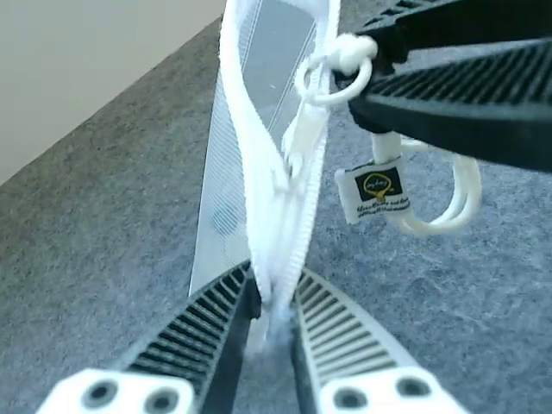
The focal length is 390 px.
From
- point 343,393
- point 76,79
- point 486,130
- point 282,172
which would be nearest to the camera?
point 343,393

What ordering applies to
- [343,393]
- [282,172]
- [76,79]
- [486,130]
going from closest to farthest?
[343,393] < [486,130] < [282,172] < [76,79]

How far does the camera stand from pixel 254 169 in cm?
11.5

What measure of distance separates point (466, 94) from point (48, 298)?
0.393 metres

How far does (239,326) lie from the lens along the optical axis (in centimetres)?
10.3

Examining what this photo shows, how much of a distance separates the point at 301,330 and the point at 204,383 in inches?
0.98

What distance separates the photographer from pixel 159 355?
0.285 feet

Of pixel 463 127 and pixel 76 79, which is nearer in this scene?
pixel 463 127

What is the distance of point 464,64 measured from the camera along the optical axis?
10.9 cm

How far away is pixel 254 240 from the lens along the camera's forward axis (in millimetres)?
113

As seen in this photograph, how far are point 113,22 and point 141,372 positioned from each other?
511 millimetres

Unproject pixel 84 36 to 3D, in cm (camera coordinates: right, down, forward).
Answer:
(-23.5, -20.7, 48.2)

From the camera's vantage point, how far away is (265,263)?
112 mm

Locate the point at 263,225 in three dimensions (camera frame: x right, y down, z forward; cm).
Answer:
(-0.3, 0.6, 11.4)

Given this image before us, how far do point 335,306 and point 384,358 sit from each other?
2.0cm

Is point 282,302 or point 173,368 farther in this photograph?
point 282,302

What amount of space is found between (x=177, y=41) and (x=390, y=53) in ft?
1.478

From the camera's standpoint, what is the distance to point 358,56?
0.449 feet

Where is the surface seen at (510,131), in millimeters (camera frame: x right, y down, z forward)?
(55, -17, 91)

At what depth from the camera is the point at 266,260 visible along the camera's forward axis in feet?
0.367

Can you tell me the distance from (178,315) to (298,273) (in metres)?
0.033

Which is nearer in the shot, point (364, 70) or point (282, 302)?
point (282, 302)

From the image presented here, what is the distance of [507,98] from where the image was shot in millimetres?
92
